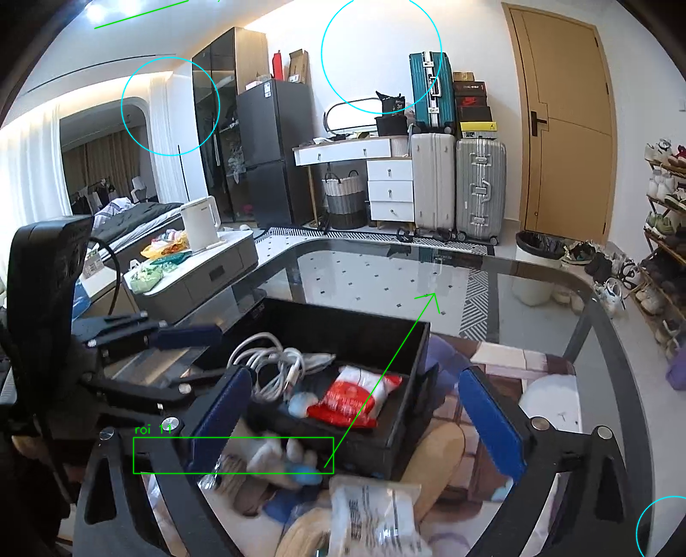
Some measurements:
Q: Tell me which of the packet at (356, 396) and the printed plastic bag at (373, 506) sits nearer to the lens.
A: the printed plastic bag
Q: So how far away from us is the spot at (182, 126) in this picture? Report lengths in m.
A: roughly 2.215 metres
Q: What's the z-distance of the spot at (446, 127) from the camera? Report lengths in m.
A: roughly 1.418 metres
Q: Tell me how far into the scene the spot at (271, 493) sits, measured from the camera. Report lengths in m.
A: roughly 0.158 metres
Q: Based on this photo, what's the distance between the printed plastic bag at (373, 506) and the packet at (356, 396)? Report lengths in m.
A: roughly 0.097 metres
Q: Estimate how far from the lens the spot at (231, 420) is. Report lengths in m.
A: roughly 0.083 metres
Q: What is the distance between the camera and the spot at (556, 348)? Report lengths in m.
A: roughly 0.268 metres
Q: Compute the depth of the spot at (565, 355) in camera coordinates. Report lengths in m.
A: roughly 0.251 metres
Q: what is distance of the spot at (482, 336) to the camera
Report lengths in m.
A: roughly 0.310 metres
